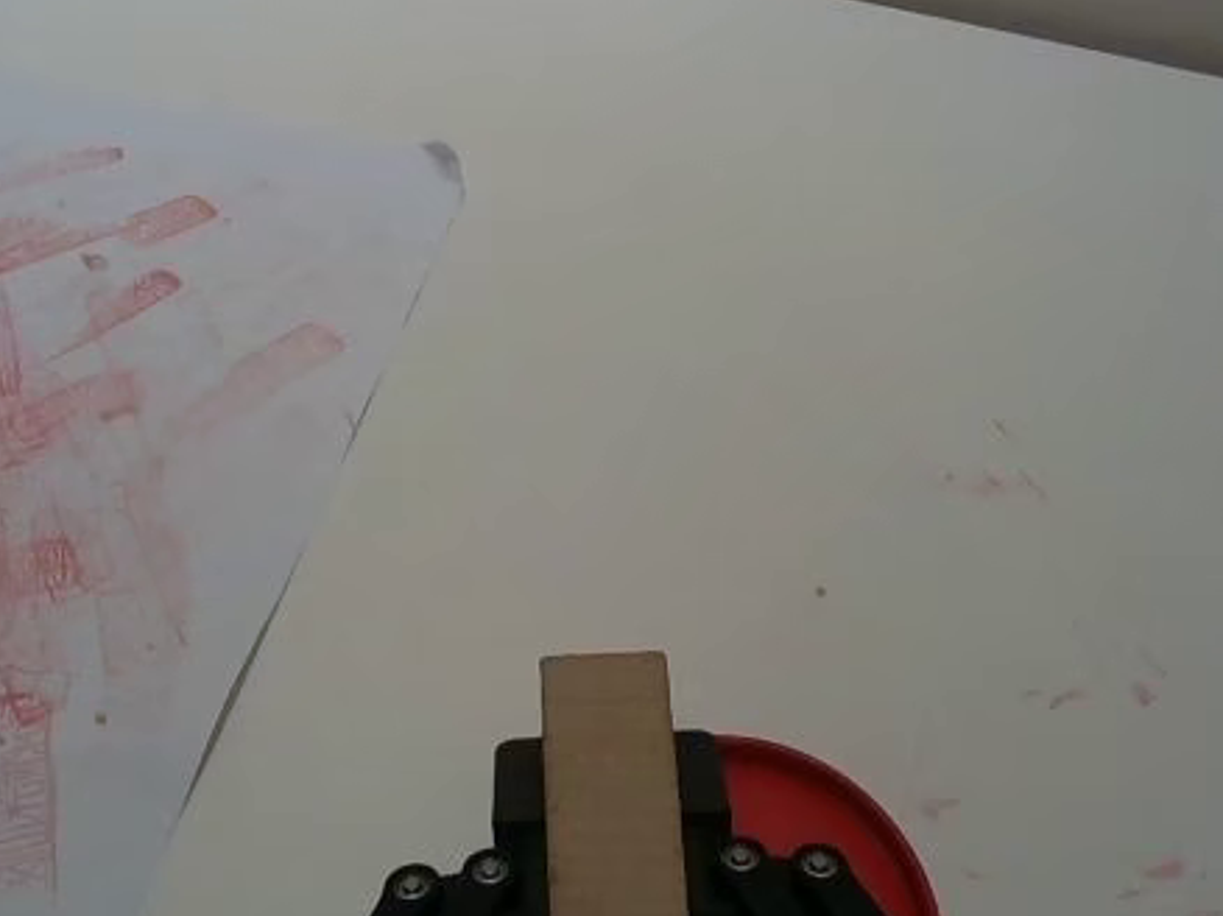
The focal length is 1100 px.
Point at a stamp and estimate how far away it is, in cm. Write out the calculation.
Position in the image: (610, 825)
Opposite edges: (549, 827), (680, 820)
Apparent size = sqrt((680 - 549)^2 + (827 - 820)^2) = 131 px
True size ≈ 1.7 cm
Distance = focal length * true size / apparent size = 1100 * 1.7 / 131 = 14.3 cm
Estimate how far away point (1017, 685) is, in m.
0.215
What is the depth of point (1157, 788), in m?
0.207
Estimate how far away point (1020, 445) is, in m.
0.245
